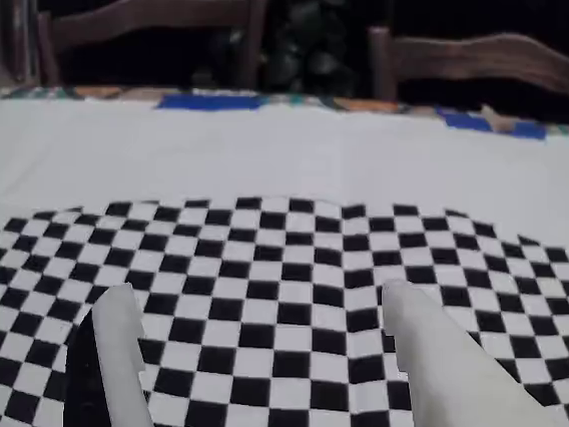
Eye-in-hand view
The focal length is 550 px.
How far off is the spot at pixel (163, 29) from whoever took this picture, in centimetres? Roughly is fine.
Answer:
81 centimeters
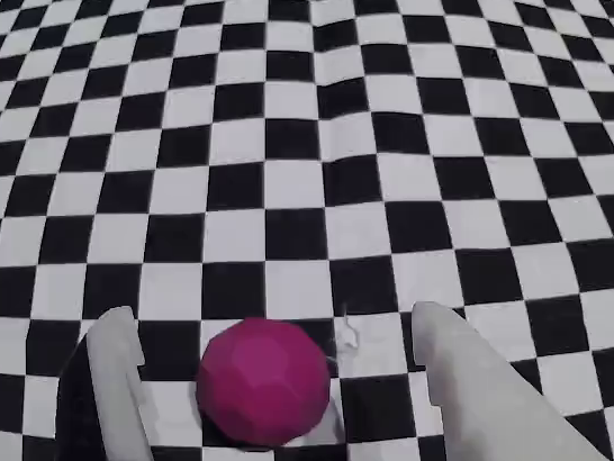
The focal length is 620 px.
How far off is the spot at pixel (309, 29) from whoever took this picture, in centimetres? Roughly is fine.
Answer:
26 centimeters
